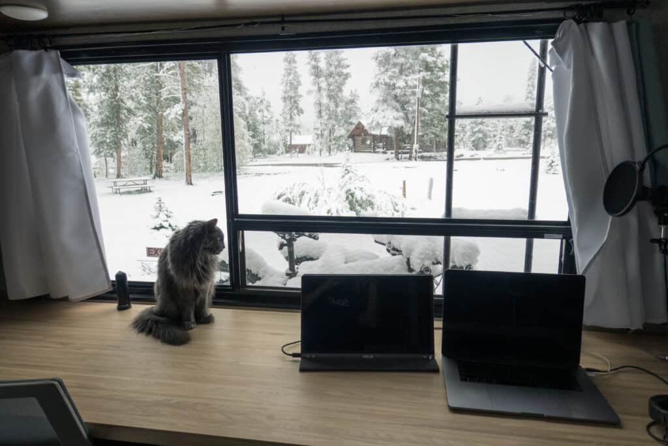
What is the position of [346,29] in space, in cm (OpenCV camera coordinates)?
(5, -81, 160)

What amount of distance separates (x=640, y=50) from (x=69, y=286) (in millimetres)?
2479

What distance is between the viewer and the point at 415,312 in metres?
1.36

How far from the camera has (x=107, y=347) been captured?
4.79 ft

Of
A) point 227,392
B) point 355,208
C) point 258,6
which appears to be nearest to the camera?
point 227,392

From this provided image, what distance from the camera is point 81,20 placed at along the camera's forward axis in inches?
65.8

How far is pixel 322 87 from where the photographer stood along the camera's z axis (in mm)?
1678

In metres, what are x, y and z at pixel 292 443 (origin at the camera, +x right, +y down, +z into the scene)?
(-0.10, 0.55, 0.96)

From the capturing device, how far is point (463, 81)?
5.15 ft

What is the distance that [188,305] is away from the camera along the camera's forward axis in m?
1.60

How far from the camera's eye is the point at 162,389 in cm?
119

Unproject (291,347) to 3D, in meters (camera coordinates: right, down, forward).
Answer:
(-0.16, 0.47, 1.43)

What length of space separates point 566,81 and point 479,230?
2.11 feet

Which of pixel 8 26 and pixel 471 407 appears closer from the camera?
pixel 471 407

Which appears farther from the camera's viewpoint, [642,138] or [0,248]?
[0,248]

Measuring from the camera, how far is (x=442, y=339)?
1.34m

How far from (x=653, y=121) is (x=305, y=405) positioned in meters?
1.49

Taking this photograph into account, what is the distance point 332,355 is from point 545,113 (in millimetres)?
1249

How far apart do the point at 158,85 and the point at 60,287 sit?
104 centimetres

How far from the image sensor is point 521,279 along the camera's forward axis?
1.27 m

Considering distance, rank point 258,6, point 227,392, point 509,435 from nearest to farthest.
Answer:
point 509,435, point 227,392, point 258,6

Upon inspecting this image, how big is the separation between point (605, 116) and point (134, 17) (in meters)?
1.91

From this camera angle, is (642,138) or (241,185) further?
(241,185)
